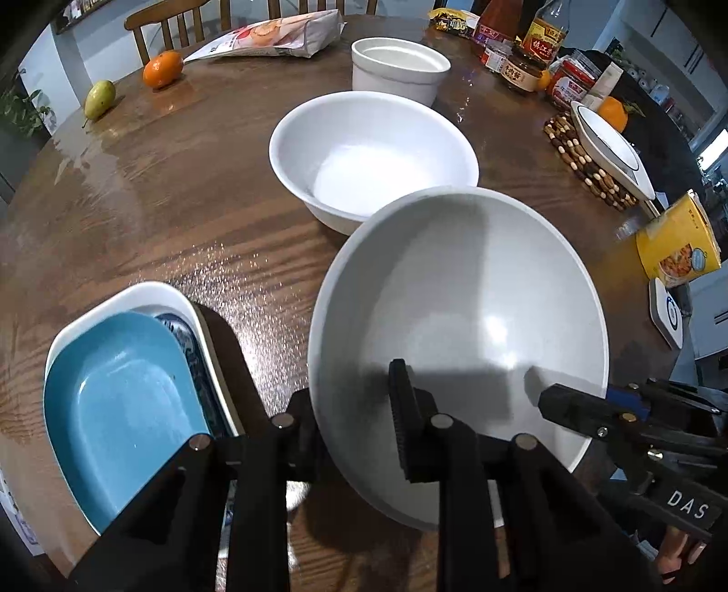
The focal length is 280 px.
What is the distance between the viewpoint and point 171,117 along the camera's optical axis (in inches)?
7.88

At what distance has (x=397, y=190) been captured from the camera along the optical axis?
0.588 ft

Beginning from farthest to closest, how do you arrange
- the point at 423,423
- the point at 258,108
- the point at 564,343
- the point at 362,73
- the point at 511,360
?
the point at 258,108 → the point at 362,73 → the point at 511,360 → the point at 564,343 → the point at 423,423

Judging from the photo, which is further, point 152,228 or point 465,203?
point 152,228

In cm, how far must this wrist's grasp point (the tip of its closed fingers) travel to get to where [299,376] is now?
3.5

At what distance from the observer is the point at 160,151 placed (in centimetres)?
18.2

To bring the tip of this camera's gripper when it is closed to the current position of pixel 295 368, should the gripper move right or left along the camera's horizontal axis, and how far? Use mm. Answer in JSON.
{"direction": "left", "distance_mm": 36}

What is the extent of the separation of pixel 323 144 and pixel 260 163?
0.184 ft

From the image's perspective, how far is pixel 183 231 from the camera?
0.517ft

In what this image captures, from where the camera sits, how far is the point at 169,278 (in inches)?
5.73

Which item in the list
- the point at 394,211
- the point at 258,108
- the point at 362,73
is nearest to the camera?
the point at 394,211

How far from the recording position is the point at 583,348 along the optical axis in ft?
0.373

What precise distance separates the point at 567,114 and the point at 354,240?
39.6 cm

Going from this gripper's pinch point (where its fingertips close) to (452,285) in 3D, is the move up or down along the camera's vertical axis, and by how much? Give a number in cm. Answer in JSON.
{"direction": "up", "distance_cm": 4.1}

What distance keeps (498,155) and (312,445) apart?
274mm

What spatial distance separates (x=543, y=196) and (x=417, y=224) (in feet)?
0.602

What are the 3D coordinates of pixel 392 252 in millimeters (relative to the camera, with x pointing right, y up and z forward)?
(11, 19, 118)

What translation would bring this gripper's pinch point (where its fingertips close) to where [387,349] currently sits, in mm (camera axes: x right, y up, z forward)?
(11, 10, 1)

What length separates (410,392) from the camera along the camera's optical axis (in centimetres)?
9.5

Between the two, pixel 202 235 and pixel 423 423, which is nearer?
pixel 423 423

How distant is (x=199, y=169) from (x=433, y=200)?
18.5 centimetres

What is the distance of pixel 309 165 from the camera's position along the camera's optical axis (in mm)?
161

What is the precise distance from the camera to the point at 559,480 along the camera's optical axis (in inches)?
1.80

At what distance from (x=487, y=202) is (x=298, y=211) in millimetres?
115

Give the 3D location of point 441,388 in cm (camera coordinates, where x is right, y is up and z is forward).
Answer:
(4.0, -4.8, 13.9)

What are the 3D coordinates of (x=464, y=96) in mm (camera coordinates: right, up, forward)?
(120, 244, 258)

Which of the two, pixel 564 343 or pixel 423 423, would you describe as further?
pixel 564 343
